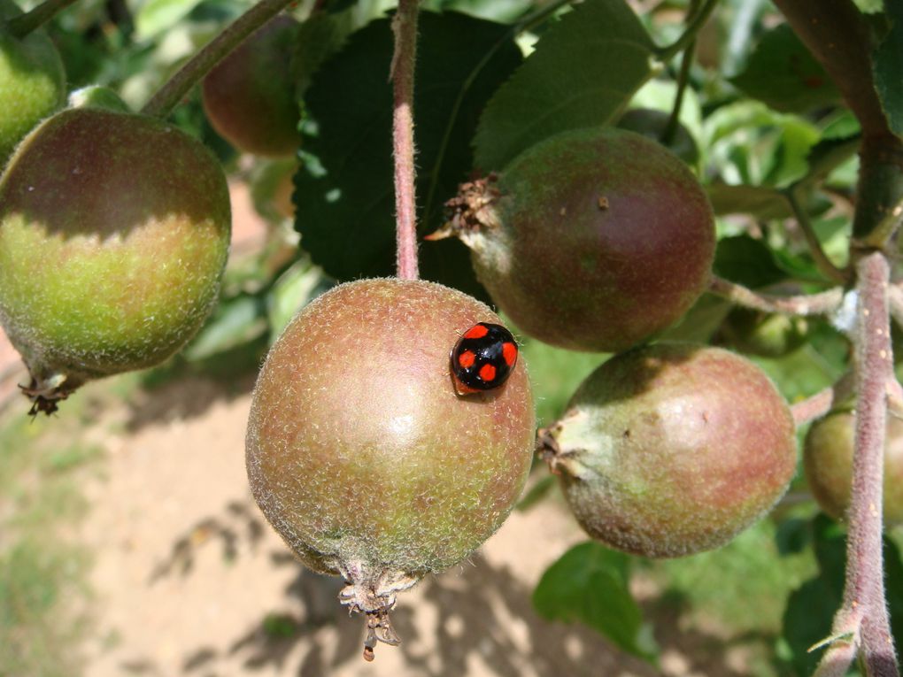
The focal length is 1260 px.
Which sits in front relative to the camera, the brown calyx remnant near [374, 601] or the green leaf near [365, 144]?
brown calyx remnant
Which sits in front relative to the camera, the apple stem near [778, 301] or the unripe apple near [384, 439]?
unripe apple
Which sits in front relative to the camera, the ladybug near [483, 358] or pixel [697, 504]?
ladybug near [483, 358]
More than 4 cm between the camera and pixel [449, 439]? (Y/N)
Y.
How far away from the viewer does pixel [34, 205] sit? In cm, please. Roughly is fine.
11
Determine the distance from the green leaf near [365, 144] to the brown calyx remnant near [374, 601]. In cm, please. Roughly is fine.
6
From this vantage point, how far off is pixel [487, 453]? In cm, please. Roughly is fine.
10
